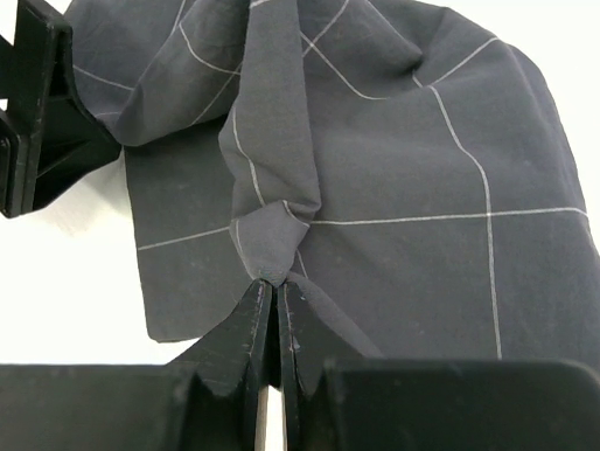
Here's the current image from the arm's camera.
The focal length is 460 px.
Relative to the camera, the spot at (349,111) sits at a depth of 24.0 cm.
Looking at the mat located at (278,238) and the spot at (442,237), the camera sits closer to the mat located at (278,238).
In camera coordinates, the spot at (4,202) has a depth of 20.9 cm.
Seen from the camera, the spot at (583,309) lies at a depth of 21.6 cm.
